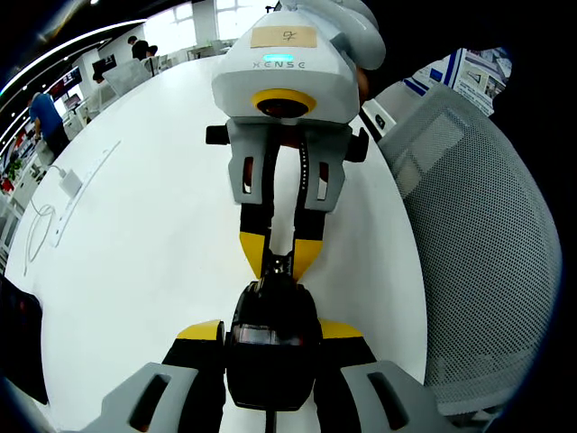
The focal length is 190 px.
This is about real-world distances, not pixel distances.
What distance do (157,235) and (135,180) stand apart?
5.28 inches

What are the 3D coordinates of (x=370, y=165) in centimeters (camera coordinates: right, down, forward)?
(14.2, -9.8, 26.2)

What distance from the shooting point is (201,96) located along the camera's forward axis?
0.43 meters

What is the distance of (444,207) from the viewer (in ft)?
0.60

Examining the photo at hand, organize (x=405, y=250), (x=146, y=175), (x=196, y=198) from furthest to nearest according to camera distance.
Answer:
(x=146, y=175)
(x=196, y=198)
(x=405, y=250)

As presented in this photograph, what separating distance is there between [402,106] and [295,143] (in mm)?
627

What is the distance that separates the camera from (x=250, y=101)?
0.08 m

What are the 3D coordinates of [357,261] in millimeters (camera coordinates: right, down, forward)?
(80, 33, 183)

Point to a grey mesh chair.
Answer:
(487, 253)

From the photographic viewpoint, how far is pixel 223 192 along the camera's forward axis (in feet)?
0.74

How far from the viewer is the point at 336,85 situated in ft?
0.20

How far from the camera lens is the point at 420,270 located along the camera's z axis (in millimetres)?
176

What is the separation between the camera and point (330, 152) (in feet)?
0.40

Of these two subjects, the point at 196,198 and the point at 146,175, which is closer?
the point at 196,198

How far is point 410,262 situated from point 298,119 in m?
0.19

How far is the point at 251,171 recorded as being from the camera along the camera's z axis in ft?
0.45

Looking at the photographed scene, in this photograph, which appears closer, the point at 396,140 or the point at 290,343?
the point at 290,343

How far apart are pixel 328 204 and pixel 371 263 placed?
95mm
